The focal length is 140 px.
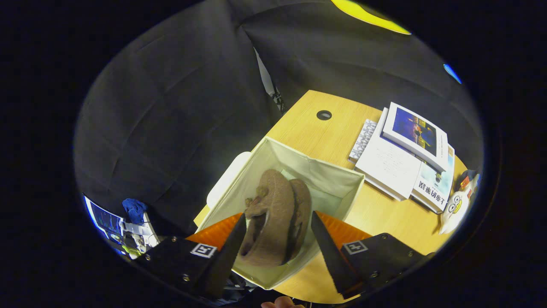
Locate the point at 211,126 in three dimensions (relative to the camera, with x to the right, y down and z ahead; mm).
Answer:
(-377, -215, 709)

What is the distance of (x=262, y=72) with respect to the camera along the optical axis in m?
0.787

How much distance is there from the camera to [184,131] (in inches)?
23.46

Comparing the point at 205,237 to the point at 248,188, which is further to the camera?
the point at 248,188

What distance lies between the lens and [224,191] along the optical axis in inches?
9.05

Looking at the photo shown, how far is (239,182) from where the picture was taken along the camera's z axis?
253 mm

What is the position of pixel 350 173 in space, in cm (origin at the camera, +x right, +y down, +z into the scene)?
(10.8, 2.3, 19.1)

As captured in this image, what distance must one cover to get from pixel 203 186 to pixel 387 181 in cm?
100.4

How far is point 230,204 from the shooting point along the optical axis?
0.250 metres

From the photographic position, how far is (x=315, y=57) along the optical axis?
1.472 ft

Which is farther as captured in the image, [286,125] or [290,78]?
[290,78]

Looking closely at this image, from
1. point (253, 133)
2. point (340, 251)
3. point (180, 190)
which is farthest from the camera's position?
point (253, 133)

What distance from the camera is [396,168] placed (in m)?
0.245

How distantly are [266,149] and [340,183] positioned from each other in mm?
164

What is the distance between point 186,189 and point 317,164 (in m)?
0.874

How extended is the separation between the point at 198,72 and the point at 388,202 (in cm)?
93.8

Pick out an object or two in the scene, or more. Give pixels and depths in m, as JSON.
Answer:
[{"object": "wooden table", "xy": [324, 136], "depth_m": 0.451}, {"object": "cream fabric storage box", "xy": [337, 182], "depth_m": 0.242}]

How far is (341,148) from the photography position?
0.407 m
